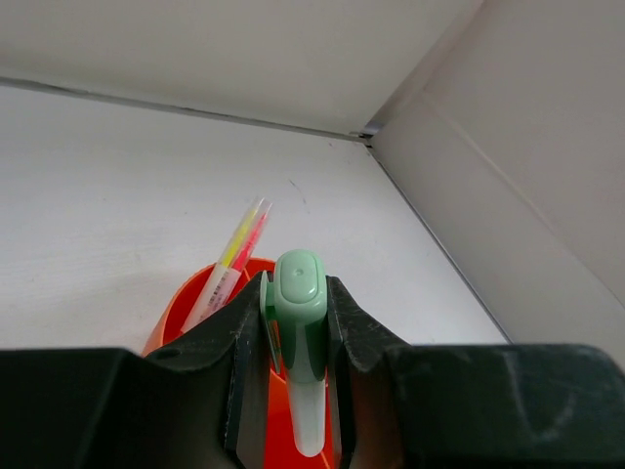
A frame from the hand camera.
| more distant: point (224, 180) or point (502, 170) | Point (502, 170). |
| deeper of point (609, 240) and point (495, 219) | Point (495, 219). |
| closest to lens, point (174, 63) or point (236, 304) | Point (236, 304). |
